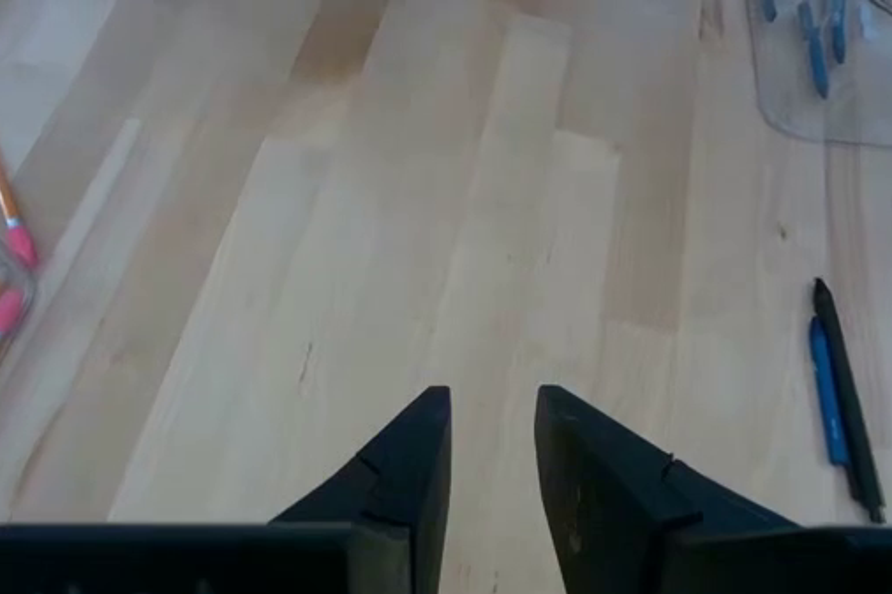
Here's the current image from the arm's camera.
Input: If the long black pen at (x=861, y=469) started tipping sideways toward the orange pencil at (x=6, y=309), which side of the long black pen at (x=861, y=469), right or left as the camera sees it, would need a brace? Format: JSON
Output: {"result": "left"}
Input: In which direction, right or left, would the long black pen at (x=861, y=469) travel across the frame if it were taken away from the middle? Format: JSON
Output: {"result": "right"}
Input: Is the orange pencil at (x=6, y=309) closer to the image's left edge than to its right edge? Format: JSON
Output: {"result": "yes"}
